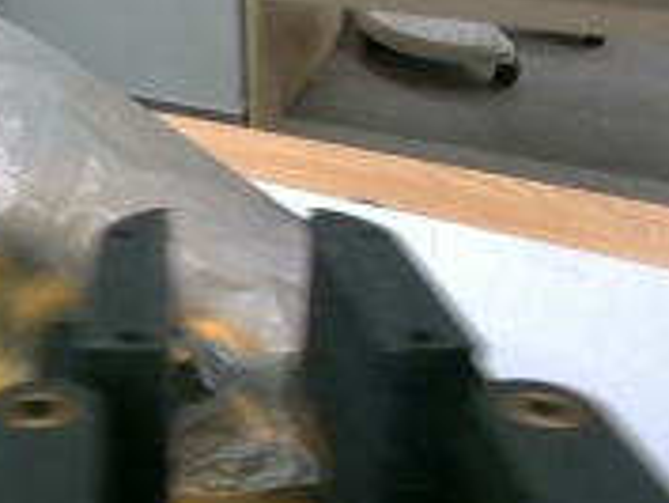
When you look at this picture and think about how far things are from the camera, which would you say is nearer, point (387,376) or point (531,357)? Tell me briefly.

point (387,376)

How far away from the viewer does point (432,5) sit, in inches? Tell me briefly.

Point (432,5) sits about 59.2 in away.

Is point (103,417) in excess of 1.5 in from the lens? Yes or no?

yes

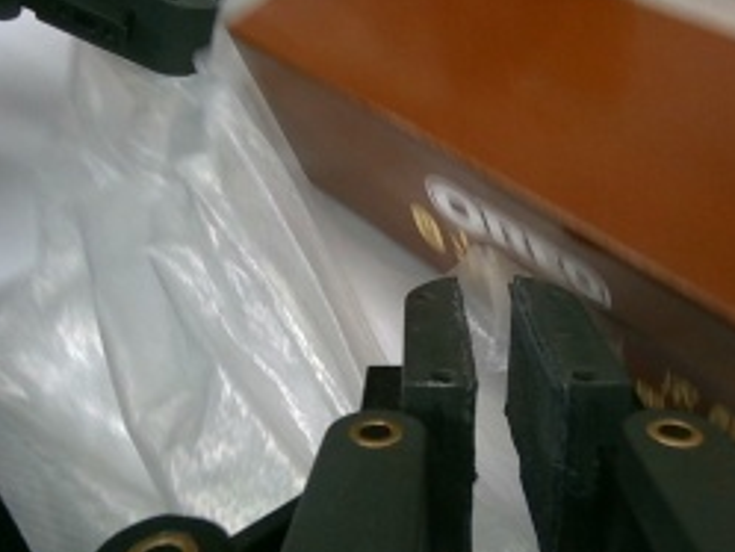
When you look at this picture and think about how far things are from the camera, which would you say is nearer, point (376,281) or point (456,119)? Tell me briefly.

point (456,119)

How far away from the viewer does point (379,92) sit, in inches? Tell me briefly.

Point (379,92) sits about 5.1 in away.

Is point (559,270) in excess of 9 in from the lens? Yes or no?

no

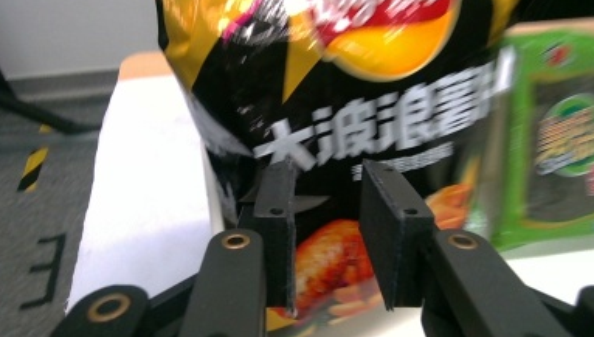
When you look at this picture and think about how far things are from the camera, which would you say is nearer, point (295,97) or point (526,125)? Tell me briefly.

point (295,97)

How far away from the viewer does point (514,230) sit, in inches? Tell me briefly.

Point (514,230) sits about 8.2 in away.

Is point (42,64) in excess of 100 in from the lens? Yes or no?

no

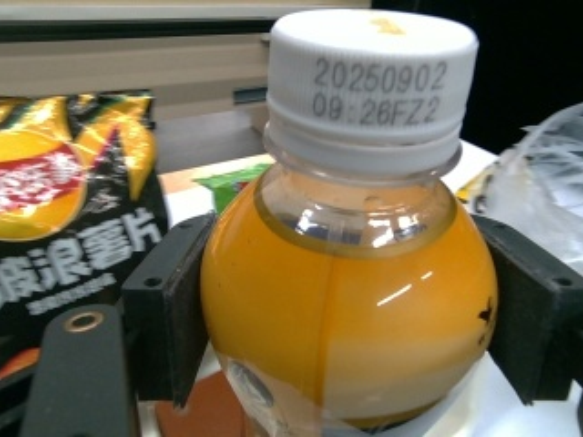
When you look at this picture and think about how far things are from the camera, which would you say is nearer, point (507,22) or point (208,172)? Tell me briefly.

point (208,172)

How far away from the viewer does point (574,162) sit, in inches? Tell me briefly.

Point (574,162) sits about 16.2 in away.

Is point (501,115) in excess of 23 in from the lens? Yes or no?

yes

